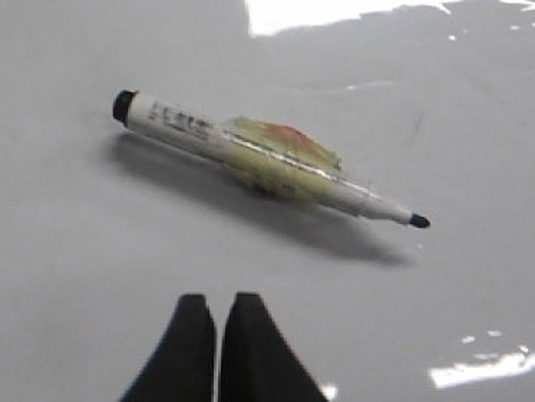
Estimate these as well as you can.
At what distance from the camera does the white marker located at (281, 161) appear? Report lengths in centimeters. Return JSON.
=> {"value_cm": 27.3}
